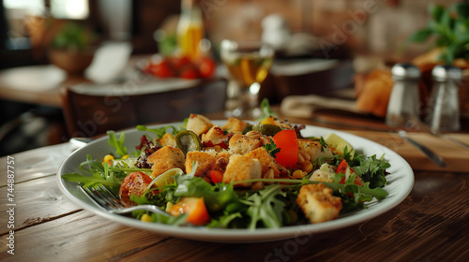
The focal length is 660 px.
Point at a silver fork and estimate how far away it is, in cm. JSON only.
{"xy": [115, 202], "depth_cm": 56.9}
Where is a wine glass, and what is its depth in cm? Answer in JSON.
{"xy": [245, 75], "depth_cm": 93.0}
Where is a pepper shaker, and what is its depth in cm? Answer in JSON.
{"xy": [445, 99], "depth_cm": 82.6}
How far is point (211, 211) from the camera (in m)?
0.54
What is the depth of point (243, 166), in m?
0.56
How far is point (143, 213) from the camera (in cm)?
54.6
